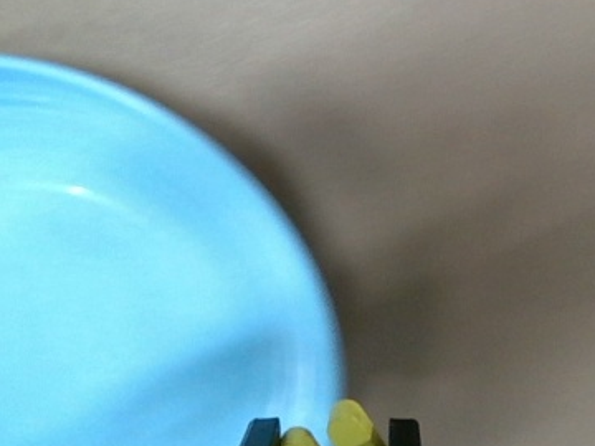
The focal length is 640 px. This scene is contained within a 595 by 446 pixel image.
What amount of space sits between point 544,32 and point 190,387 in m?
0.162

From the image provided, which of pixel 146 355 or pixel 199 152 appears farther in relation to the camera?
pixel 146 355

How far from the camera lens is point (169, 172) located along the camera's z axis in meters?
0.195

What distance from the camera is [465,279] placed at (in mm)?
212

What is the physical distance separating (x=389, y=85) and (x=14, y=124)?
11.2 cm

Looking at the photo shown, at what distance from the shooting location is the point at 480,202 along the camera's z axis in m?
0.205

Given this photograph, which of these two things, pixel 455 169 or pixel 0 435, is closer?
pixel 455 169

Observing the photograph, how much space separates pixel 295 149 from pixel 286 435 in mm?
90

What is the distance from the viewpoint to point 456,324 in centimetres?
21.6

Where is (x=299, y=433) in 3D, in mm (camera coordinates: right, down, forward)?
(1, 50, 152)

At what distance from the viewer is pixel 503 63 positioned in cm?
19.3

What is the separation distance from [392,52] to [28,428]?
0.174 m

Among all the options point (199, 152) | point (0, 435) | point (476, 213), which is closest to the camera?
point (199, 152)

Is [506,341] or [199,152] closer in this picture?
[199,152]

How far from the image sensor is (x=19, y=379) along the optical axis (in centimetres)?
22.4

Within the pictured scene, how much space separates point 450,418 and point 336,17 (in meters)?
0.143

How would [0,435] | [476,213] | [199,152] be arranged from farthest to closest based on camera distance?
[0,435] > [476,213] > [199,152]

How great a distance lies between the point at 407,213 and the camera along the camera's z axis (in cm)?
20.7

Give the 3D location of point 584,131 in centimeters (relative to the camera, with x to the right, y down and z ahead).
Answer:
(9.2, -3.0, 19.7)

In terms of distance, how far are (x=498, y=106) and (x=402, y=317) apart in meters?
0.077

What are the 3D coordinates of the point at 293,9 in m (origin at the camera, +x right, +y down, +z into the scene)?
(-0.001, -0.065, 0.194)

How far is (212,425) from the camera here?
0.728 feet

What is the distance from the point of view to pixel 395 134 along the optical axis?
201 mm
